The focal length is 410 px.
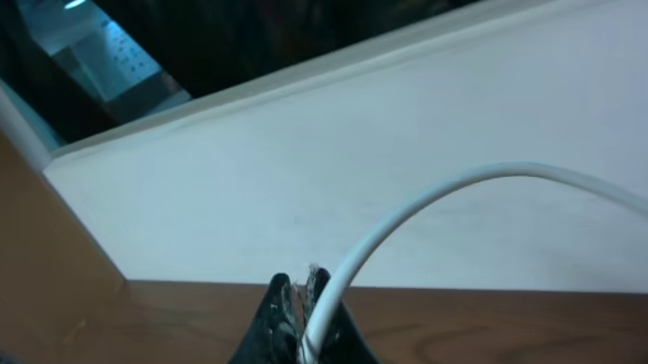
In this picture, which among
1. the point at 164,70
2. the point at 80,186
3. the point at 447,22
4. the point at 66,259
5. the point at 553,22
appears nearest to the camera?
the point at 553,22

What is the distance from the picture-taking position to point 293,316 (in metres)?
0.08

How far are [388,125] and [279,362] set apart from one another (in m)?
0.47

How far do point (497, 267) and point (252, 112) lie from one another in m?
0.40

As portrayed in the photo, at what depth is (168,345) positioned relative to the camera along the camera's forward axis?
2.552ft

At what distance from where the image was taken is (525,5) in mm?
404

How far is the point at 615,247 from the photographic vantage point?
0.50 meters

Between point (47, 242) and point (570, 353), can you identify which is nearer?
point (570, 353)

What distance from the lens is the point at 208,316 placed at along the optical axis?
80.5 cm

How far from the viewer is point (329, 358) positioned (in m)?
0.07

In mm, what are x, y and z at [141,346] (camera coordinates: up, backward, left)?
(-328, -805, 363)

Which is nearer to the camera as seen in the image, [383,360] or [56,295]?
[383,360]

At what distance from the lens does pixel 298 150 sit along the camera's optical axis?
0.59 meters

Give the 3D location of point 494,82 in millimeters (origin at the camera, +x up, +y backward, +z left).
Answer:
(105, -444, -178)

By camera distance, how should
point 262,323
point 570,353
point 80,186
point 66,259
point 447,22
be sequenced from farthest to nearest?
point 66,259 > point 80,186 > point 570,353 > point 447,22 > point 262,323

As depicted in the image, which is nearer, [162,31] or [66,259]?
[162,31]

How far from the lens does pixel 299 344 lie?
0.229 ft

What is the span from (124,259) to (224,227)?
0.41 meters

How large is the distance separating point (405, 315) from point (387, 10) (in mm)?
427

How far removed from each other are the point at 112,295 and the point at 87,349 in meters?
0.17

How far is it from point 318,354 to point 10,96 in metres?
1.06

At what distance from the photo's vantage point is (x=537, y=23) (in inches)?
15.77

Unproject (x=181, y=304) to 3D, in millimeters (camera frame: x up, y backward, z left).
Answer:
(-263, -873, 307)
